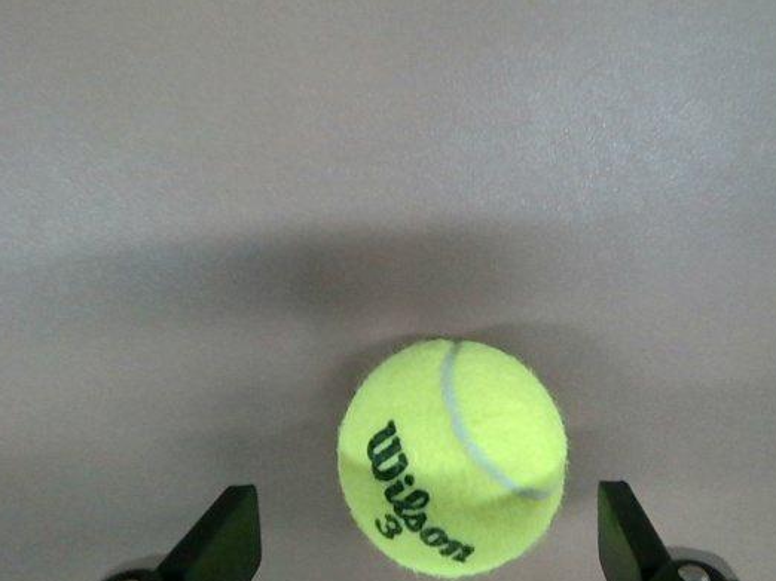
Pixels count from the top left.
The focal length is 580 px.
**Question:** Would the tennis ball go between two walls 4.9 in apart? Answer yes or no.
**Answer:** Yes

